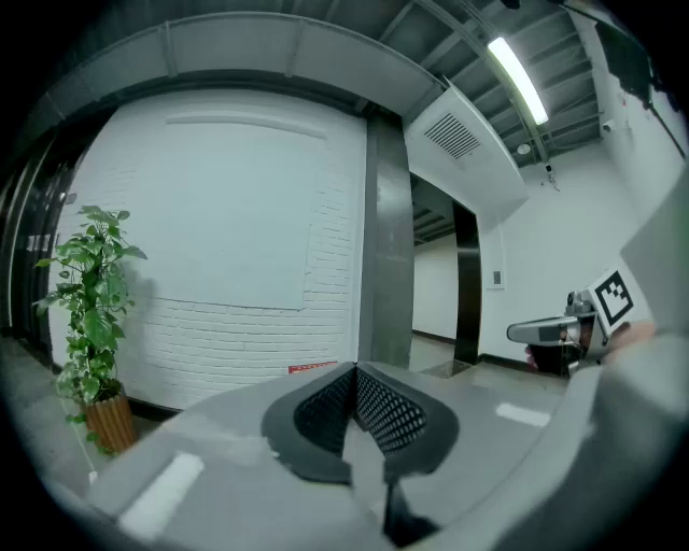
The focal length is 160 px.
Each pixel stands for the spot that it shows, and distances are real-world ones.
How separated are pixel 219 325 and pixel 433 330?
11.602ft

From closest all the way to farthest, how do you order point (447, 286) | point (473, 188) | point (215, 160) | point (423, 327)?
point (215, 160) < point (473, 188) < point (447, 286) < point (423, 327)

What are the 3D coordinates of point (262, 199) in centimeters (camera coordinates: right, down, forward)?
(-62.1, -57.3, 104.2)

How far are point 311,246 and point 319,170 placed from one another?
0.684 m

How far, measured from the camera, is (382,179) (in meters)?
1.227

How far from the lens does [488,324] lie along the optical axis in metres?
2.300

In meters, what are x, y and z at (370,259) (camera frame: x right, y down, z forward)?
(0.173, -0.131, 1.175)

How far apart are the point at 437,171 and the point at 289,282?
85.94 inches

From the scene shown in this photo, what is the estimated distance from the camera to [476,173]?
158.5 centimetres

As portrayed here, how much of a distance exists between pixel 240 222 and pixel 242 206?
124mm

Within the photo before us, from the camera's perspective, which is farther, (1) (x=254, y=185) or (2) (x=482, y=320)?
(2) (x=482, y=320)

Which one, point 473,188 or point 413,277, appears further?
point 473,188

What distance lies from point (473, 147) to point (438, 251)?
85.35 inches

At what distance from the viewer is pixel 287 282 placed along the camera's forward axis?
3.625 ft

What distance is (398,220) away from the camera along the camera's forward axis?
1.247 metres

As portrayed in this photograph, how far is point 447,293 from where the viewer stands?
2916 mm

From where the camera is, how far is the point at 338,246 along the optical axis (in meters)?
1.266

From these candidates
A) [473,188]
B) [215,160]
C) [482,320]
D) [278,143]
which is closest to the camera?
[215,160]

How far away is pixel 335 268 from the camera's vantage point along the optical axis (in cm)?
124.8

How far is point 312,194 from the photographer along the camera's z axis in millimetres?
1196

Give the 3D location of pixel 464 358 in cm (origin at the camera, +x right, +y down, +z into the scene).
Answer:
(216.5, 150.2, 243.4)

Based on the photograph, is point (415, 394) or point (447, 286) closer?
point (415, 394)

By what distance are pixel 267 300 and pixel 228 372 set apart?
0.610 m
